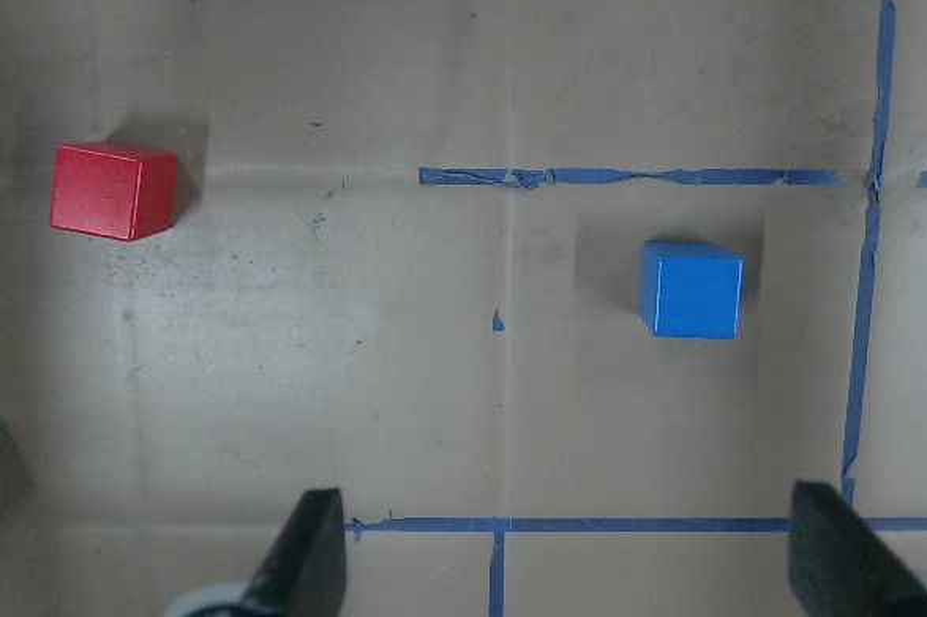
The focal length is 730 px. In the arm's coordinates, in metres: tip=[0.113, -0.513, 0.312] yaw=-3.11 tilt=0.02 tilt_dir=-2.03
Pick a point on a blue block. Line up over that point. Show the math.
Blue block: pixel (689, 300)
Spot straight below the gripper: (524, 282)
Gap right in the picture ≈ 0.094 m
Gap up in the picture ≈ -0.005 m
Picture right, in the arm's axes = (cos(yaw), sin(yaw)) = (cos(-3.11), sin(-3.11)) = (-1.000, -0.032)
Picture up, in the arm's axes = (-sin(yaw), cos(yaw)) = (0.032, -1.000)
Move = gap right * picture right + gap up * picture up = 0.094 * (-1.000, -0.032) + (-0.005) * (0.032, -1.000) = (-0.094, 0.002) m
Goal = tip + move = (0.113, -0.513) + (-0.094, 0.002) = (0.019, -0.511) m
Length of the move = sqrt((-0.094)^2 + 0.002^2) = 0.094 m
Lined up before the move (within 0.02 m)? 0.094 >= 0.02, so no
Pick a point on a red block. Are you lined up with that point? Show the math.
Red block: pixel (114, 191)
Spot straight below the gripper: (524, 282)
Gap right in the picture ≈ -0.232 m
Gap up in the picture ≈ 0.066 m
Picture right, in the arm's axes = (cos(yaw), sin(yaw)) = (cos(-3.11), sin(-3.11)) = (-1.000, -0.032)
Picture up, in the arm's axes = (-sin(yaw), cos(yaw)) = (0.032, -1.000)
Move = gap right * picture right + gap up * picture up = -0.232 * (-1.000, -0.032) + 0.066 * (0.032, -1.000) = (0.234, -0.059) m
Goal = tip + move = (0.113, -0.513) + (0.234, -0.059) = (0.347, -0.572) m
Length of the move = sqrt(0.234^2 + (-0.059)^2) = 0.241 m
Lined up (within 0.02 m)? 0.241 >= 0.02, so no
